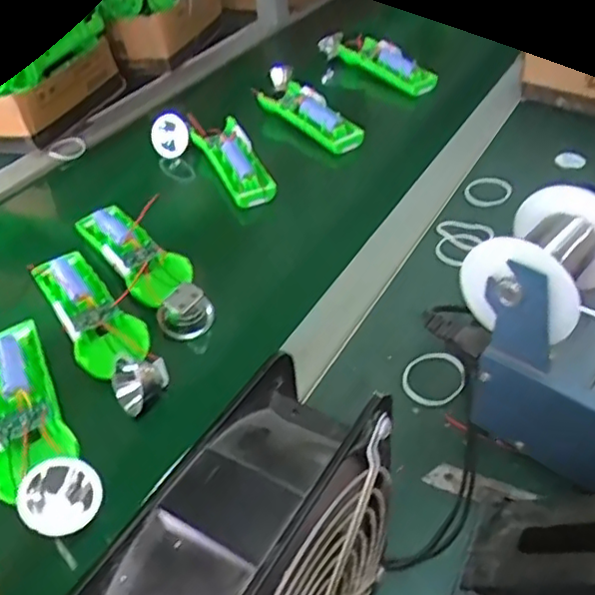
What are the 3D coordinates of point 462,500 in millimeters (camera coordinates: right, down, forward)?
(98, 120, 373)

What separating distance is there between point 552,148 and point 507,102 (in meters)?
0.12

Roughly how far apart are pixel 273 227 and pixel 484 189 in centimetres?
80.3

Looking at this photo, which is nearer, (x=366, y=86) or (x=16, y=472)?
(x=16, y=472)

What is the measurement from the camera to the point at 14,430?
1.369ft

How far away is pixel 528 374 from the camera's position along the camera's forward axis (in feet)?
1.15

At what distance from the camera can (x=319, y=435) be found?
25.3 cm

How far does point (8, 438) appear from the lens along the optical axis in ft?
1.35

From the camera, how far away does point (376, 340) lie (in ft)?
1.57

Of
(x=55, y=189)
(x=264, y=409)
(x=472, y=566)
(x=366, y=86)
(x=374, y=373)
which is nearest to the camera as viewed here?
(x=264, y=409)

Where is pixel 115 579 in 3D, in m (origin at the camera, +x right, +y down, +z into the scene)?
(-0.060, 0.092, 0.206)

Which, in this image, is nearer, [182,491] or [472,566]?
[182,491]

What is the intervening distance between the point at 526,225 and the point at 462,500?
0.17 metres

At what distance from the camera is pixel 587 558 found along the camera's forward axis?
279 millimetres

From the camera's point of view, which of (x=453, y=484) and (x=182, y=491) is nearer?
(x=182, y=491)

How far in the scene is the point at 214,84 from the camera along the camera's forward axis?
1.01m

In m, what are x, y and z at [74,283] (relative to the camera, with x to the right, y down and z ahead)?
(-0.189, -0.012, 0.534)

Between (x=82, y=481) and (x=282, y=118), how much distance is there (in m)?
0.55

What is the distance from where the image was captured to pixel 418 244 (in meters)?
0.57

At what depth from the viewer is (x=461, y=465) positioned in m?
0.39

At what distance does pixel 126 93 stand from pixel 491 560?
2.739 ft

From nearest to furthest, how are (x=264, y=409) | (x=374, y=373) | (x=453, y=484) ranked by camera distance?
(x=264, y=409), (x=453, y=484), (x=374, y=373)

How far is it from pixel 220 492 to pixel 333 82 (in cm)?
87.1
